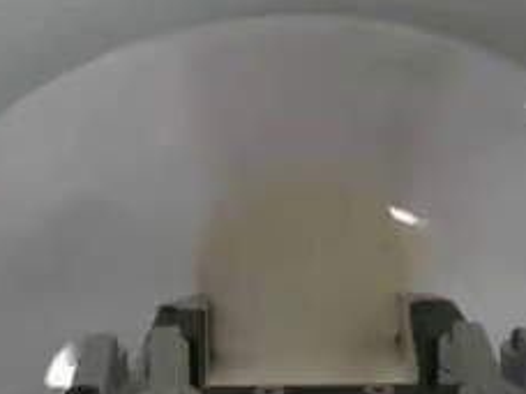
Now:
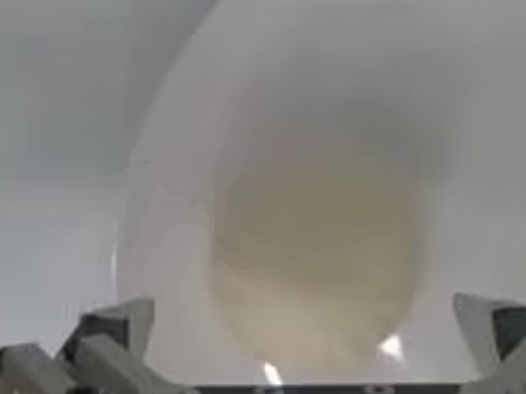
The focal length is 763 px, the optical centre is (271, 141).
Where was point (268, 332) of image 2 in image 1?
out of view
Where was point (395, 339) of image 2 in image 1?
out of view
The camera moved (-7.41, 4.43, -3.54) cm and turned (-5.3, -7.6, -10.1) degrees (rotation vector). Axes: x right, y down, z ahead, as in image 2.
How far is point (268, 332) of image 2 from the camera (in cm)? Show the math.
In image 1: out of view, so can't triangulate
Depth by eye ≈ 29.0 cm
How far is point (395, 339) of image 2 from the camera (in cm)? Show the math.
In image 1: out of view, so can't triangulate
Depth by eye ≈ 29.1 cm
